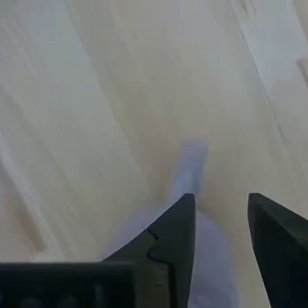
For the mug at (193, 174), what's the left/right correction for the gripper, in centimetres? left 1.2
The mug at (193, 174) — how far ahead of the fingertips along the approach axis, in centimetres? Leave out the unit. 9.3
